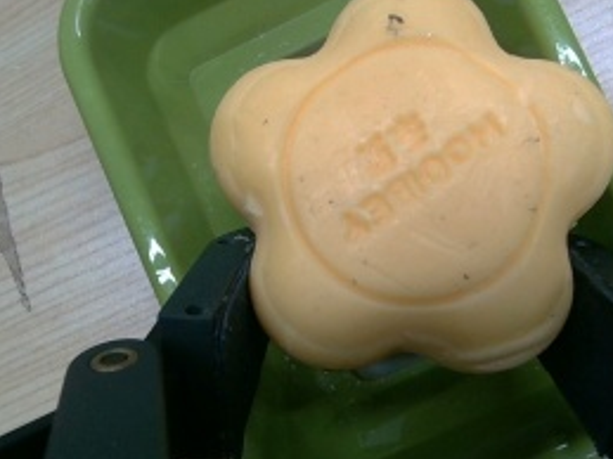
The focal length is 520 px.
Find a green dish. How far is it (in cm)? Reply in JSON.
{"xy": [384, 453], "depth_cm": 11.3}
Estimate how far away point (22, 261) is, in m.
0.140
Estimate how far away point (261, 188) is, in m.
0.065
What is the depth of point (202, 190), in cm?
11.3
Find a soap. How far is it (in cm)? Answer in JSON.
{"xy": [415, 145], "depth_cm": 6.2}
